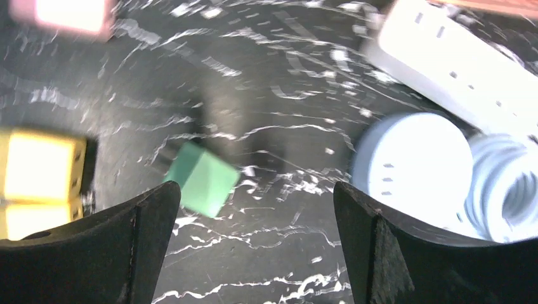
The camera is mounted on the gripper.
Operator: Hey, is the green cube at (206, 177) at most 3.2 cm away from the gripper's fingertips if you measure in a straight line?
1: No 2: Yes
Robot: 1: No
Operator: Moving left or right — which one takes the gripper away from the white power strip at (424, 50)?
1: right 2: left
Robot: 2: left
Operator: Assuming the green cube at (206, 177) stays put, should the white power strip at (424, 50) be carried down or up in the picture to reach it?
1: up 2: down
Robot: 2: down
